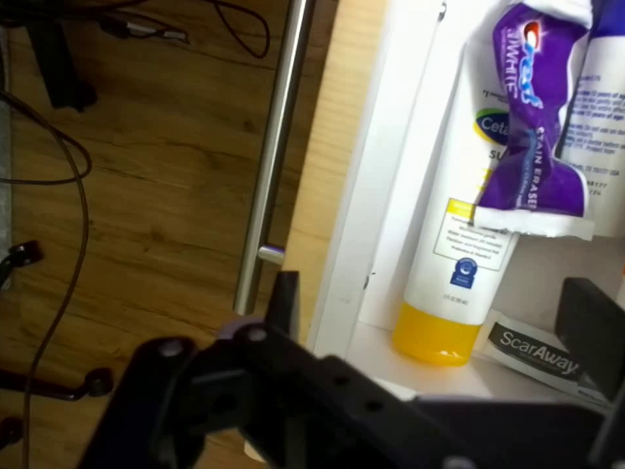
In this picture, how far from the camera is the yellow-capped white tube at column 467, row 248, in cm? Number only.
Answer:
23.3
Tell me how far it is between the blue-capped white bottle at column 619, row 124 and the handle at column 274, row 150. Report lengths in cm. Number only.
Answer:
15.7
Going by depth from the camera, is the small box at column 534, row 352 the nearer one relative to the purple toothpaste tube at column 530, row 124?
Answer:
No.
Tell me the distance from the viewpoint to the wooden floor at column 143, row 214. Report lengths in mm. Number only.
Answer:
1165
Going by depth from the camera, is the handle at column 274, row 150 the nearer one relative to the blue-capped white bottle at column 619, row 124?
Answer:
No.
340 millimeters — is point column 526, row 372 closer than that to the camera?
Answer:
Yes.
